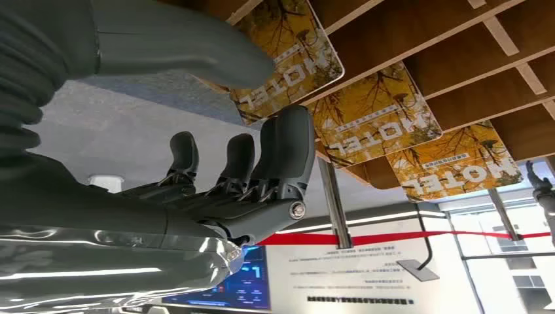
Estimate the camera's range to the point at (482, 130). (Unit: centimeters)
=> around 13.3 cm
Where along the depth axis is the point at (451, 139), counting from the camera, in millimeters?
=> around 140 mm
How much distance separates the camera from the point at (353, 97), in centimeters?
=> around 13.2 cm
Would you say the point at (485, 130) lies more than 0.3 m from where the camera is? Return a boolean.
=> false
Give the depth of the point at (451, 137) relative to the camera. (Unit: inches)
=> around 5.5 in
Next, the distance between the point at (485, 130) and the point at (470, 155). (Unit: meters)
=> around 0.013 m
